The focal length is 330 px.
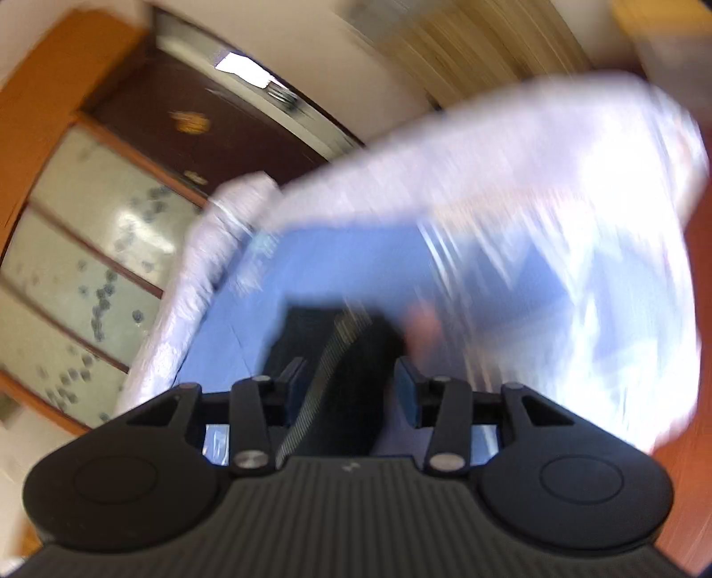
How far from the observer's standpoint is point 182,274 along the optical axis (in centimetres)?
86.6

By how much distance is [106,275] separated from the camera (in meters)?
1.78

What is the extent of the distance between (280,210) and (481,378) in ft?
2.40

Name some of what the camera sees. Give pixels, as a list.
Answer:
- metal zipper (329, 355)

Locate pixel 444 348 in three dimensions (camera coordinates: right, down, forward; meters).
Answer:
(0.055, 0.035, 0.191)

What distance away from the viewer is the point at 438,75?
0.74 metres

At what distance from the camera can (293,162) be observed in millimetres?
2567

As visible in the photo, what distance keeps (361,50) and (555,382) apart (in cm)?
154.1

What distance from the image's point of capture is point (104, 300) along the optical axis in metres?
1.79

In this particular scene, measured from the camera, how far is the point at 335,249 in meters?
0.40

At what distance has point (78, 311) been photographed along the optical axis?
1696mm

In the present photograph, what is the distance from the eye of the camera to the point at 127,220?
5.912 feet

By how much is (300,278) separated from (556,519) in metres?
0.42

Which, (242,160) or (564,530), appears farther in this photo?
(242,160)

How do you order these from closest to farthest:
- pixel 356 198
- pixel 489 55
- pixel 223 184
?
1. pixel 356 198
2. pixel 489 55
3. pixel 223 184

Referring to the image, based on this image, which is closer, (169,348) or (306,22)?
(169,348)

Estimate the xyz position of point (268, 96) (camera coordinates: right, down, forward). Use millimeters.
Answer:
(-737, -1683, 2444)

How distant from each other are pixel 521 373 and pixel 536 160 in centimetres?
14.3
